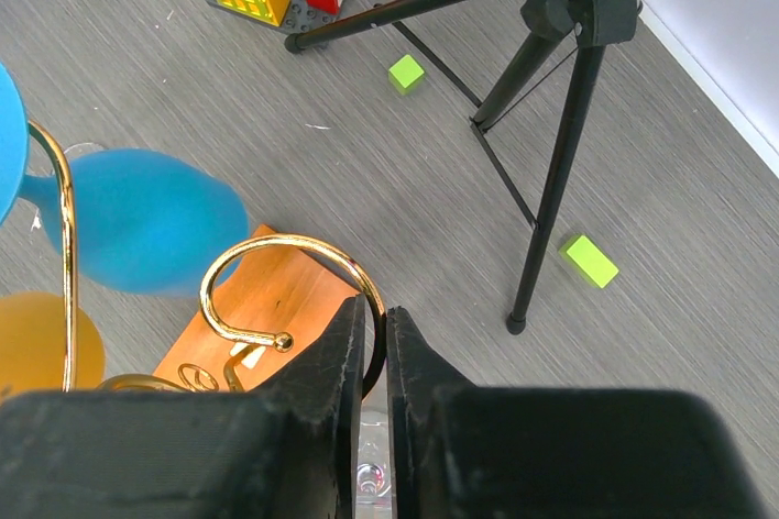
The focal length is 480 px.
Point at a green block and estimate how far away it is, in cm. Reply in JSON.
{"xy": [582, 254], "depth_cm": 45.5}
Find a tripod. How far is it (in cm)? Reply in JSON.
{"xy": [607, 29], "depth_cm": 21.7}
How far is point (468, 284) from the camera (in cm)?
47.7
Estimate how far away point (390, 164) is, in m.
0.477
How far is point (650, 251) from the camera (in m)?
0.482
